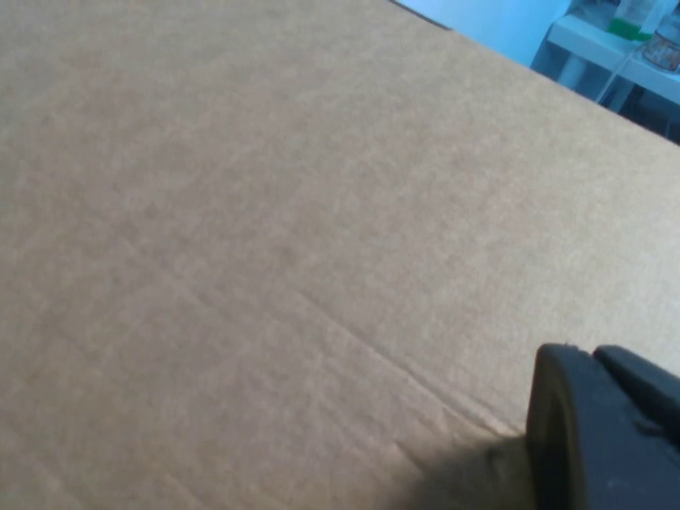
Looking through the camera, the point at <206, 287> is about 162 mm away.
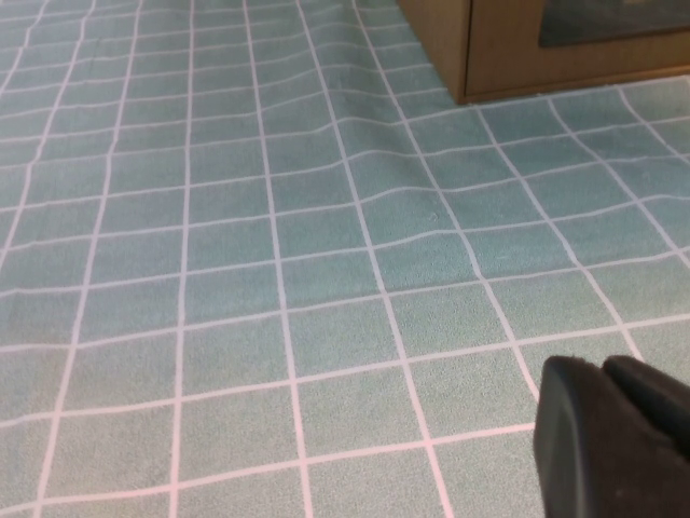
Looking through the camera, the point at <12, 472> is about 249 mm away.
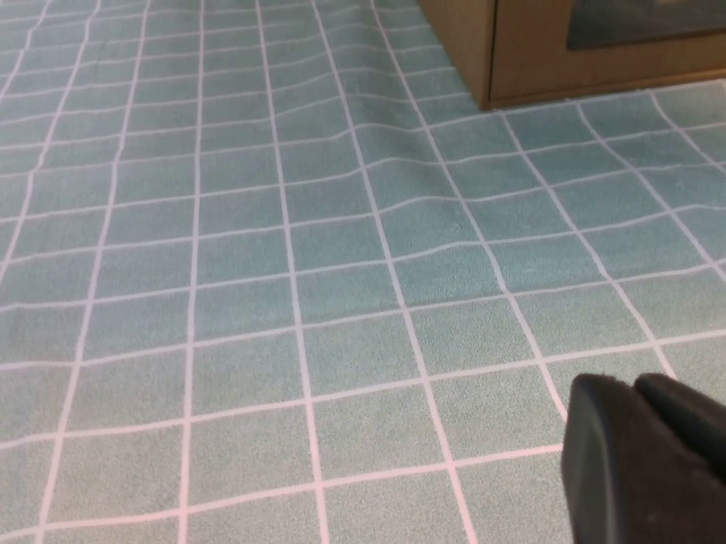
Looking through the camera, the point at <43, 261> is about 350 mm away.
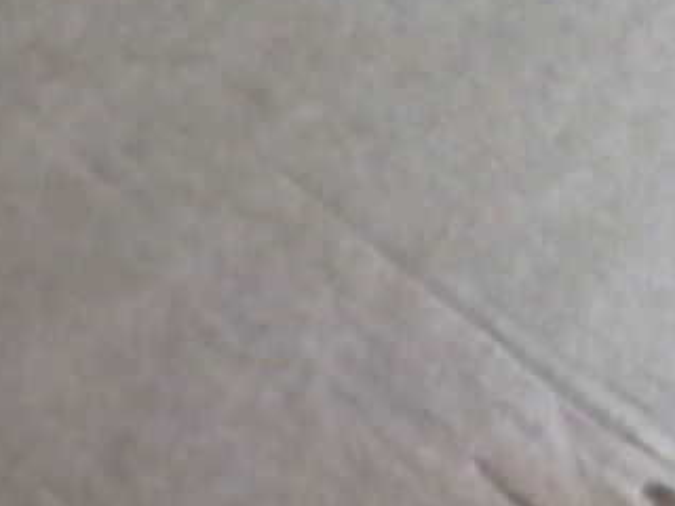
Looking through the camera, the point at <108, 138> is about 163 mm away.
